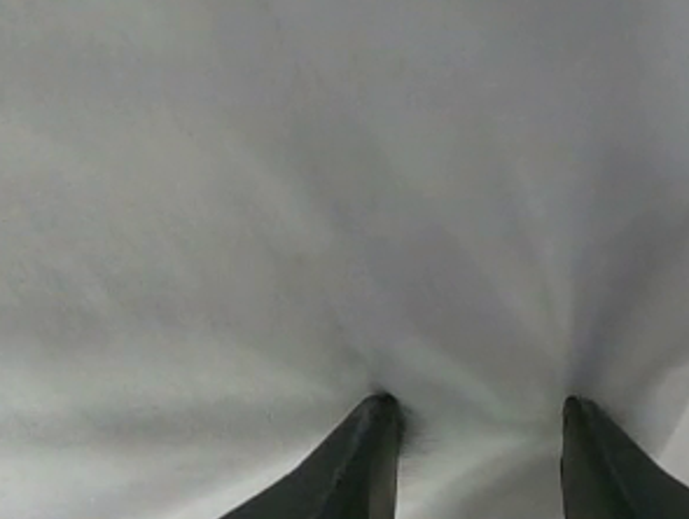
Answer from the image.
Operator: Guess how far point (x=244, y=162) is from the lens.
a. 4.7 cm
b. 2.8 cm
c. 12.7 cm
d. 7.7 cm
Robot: c. 12.7 cm
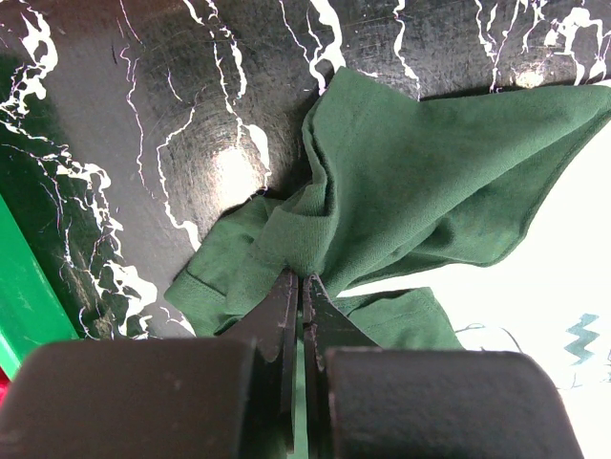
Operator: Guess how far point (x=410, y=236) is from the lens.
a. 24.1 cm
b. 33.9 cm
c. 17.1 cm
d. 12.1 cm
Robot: c. 17.1 cm
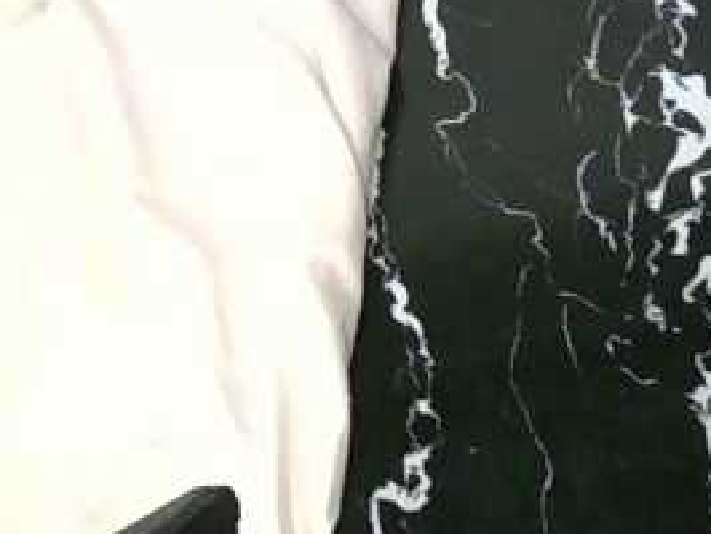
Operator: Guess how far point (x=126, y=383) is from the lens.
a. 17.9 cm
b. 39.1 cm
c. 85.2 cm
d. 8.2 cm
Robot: b. 39.1 cm
